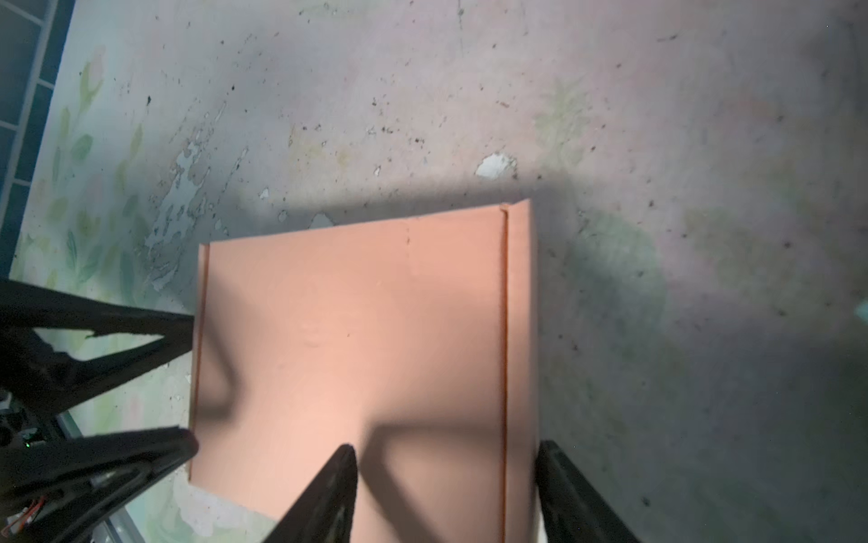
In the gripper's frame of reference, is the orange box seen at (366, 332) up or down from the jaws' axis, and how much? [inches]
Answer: Up: 1.1 in
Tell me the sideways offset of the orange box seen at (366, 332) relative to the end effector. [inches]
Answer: Left: 0.9 in
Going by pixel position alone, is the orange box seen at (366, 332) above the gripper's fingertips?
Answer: Yes
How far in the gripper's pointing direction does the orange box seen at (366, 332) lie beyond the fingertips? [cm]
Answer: 2.3 cm
